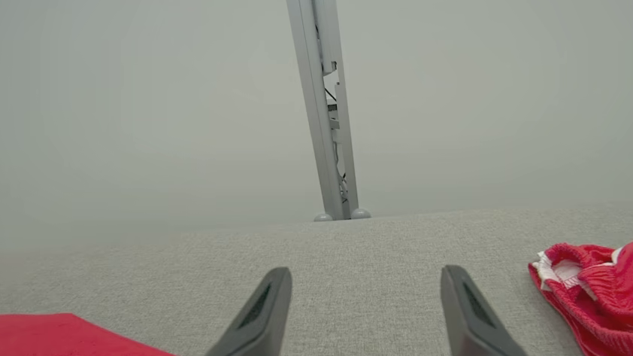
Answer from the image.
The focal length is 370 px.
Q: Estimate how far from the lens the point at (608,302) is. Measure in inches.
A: Around 7.0 in
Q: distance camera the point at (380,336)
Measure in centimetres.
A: Around 22.2 cm
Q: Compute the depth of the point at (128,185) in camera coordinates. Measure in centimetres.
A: Around 76.0 cm
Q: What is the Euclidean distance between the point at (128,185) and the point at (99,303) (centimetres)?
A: Around 48.7 cm
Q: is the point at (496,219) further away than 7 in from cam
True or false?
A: True
